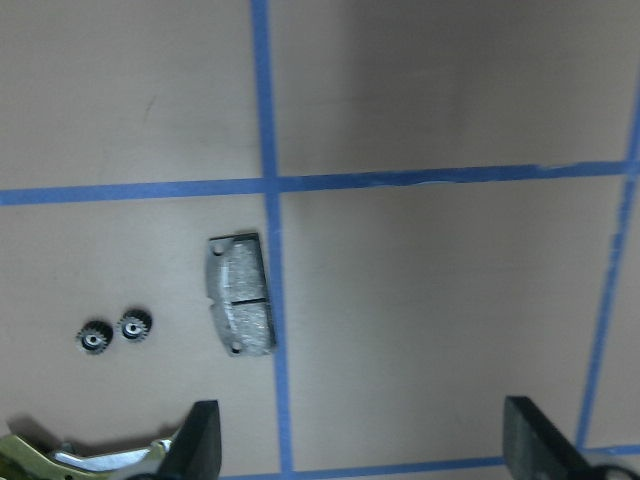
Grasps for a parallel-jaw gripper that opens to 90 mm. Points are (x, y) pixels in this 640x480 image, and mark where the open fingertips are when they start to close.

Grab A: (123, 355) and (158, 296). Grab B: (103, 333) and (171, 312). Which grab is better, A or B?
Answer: A

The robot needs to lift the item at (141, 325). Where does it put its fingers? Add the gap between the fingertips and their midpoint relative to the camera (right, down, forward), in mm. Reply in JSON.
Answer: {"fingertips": [[108, 308], [164, 339]], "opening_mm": 43, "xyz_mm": [-129, 57, 322]}

